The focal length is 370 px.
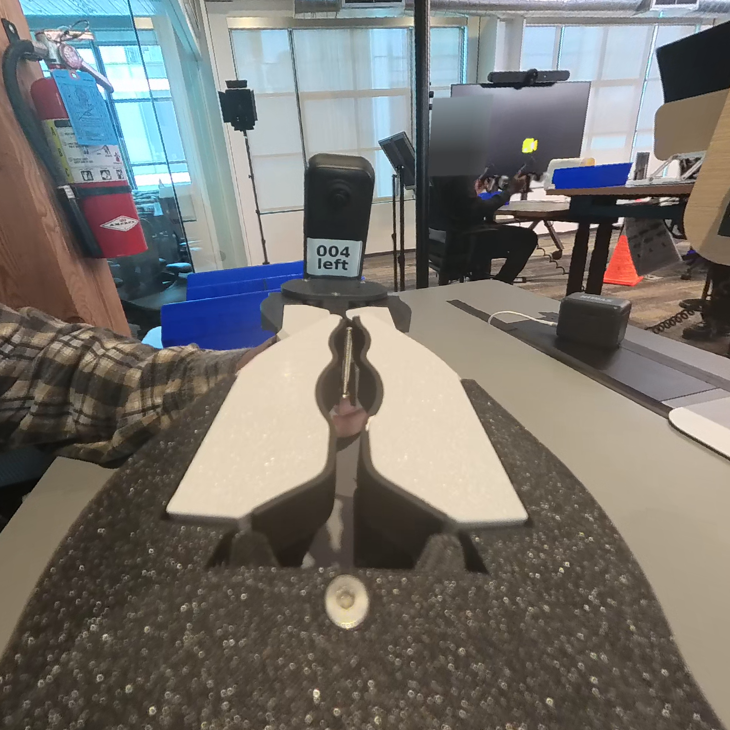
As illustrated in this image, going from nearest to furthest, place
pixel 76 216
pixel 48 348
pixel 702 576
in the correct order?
pixel 702 576, pixel 48 348, pixel 76 216

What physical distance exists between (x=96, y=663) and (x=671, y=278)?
451.9 centimetres

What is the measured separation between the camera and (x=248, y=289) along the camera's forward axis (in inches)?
27.00

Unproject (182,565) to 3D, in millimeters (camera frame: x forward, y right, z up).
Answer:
(57, -28, -30)

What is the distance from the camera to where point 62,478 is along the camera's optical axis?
33.5 cm

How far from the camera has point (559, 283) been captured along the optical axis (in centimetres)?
355.6

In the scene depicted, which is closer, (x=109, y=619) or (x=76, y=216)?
(x=109, y=619)

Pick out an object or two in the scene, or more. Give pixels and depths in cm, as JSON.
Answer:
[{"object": "long thin threaded screw", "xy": [348, 362], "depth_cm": 13.0}, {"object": "small black box", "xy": [593, 319], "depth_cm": 50.3}]

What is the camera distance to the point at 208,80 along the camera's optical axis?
3719 millimetres

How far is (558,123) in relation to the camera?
13.290 ft

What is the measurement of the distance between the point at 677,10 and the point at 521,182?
453.1 centimetres

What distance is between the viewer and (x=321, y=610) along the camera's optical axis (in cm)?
5.0

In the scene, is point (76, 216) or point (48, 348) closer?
point (48, 348)

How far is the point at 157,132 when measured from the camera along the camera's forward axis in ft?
12.565

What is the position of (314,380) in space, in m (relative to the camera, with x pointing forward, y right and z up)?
(0.094, -0.013, -0.003)

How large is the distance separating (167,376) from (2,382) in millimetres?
143

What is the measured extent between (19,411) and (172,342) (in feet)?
0.616

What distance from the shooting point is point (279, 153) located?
4.523 m
